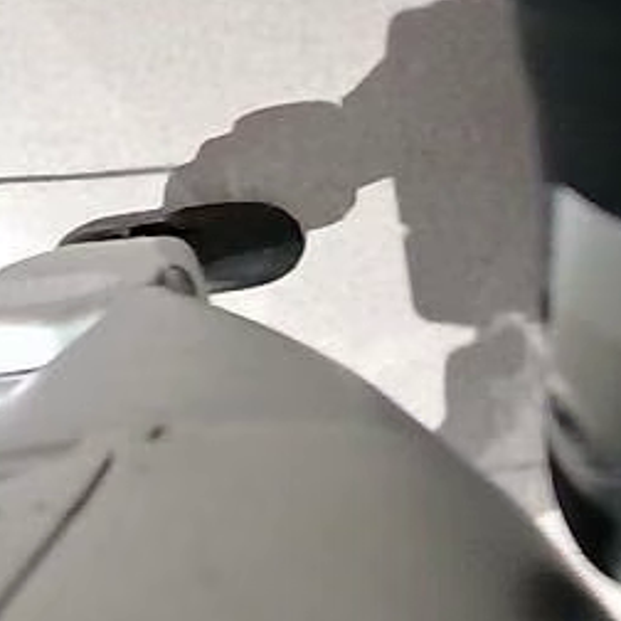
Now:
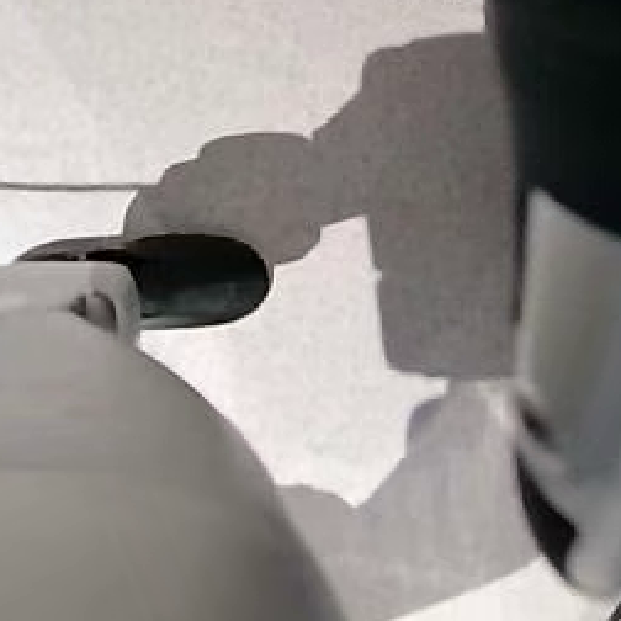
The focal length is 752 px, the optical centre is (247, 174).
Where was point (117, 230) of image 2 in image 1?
[155, 205]
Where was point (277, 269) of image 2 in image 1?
[311, 229]
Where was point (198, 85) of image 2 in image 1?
[215, 59]
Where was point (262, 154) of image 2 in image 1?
[290, 122]
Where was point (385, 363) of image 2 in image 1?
[422, 307]
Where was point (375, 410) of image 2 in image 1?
[417, 350]
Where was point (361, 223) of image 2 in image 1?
[390, 179]
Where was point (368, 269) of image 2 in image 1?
[398, 220]
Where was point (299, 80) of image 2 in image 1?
[312, 43]
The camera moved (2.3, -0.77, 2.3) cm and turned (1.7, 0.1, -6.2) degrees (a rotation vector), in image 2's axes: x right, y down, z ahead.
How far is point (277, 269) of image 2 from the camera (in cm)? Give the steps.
Same point in image 1: (311, 229)
Lens distortion: small
Corrected for the turn = (311, 229) rotated by (-1.7, -0.1, 6.2) degrees = (302, 258)
Shift in x = 302 - 277 = 25 px
Pixels from centre = 302 - 247 = 55 px
Depth = (focal length * move right - pixels from centre * move ahead) / shift = (752 * 2.3 - 55 * 2.3) / 25 = (1729.6 - 126.5) / 25 = 1603.1 / 25 = 64.1 cm
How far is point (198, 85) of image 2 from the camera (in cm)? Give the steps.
Same point in image 1: (215, 59)
Lens distortion: small
Corrected for the turn = (215, 59) rotated by (-1.7, -0.1, 6.2) degrees = (225, 79)
Shift in x = 225 - 198 = 27 px
Pixels from centre = 225 - 247 = -22 px
Depth = (focal length * move right - pixels from centre * move ahead) / shift = (752 * 2.3 - (-22) * 2.3) / 27 = (1729.6 - (-50.6)) / 27 = 1780.2 / 27 = 65.9 cm
